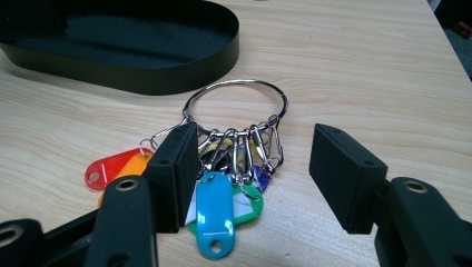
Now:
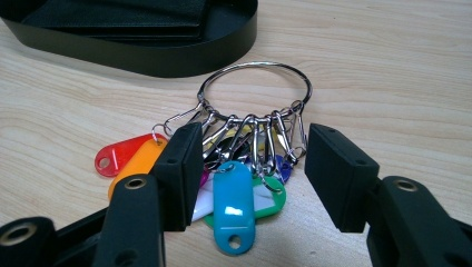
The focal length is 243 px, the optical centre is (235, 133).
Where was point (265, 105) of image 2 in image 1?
[246, 119]
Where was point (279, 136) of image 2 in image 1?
[258, 148]
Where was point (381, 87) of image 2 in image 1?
[352, 101]
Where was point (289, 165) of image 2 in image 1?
[267, 174]
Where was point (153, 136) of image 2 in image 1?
[140, 150]
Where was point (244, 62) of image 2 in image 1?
[227, 80]
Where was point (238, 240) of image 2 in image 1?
[219, 245]
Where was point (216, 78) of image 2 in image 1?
[201, 95]
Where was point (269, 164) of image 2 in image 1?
[248, 174]
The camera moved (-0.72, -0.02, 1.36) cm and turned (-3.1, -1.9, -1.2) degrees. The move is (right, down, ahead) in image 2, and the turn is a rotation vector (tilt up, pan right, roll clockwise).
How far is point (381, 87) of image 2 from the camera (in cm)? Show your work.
Same point in image 1: (352, 101)
Lens distortion: small
Corrected for the turn = (352, 101) rotated by (3.1, 1.9, 1.2) degrees = (364, 89)
Shift in x = 364 - 381 = -17 px
Pixels from centre = 364 - 235 = 129 px
Depth = (focal length × move right - pixels from centre × move ahead) / shift = (243 × (-0.72) - 129 × 1.36) / (-17) = (-174.96 - 175.44) / (-17) = -350.4 / (-17) = 20.6 cm
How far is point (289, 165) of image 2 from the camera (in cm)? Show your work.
Same point in image 1: (267, 174)
Lens distortion: small
Corrected for the turn = (267, 174) rotated by (3.1, 1.9, 1.2) degrees = (274, 161)
Shift in x = 274 - 289 = -15 px
Pixels from centre = 274 - 235 = 39 px
Depth = (focal length × move right - pixels from centre × move ahead) / shift = (243 × (-0.72) - 39 × 1.36) / (-15) = (-174.96 - 53.04) / (-15) = -228 / (-15) = 15.2 cm
